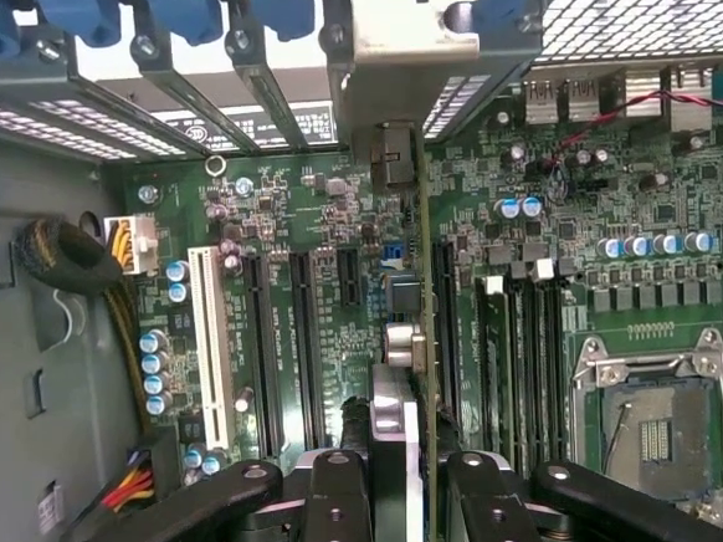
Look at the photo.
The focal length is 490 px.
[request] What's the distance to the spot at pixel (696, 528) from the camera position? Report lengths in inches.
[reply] 3.2 in
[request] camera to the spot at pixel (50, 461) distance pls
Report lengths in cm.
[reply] 16.4 cm
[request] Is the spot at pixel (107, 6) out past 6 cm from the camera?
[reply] yes
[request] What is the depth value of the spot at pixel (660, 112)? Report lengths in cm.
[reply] 18.6 cm
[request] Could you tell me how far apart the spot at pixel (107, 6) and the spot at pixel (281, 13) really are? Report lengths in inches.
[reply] 1.4 in
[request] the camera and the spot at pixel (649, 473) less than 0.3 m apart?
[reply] yes
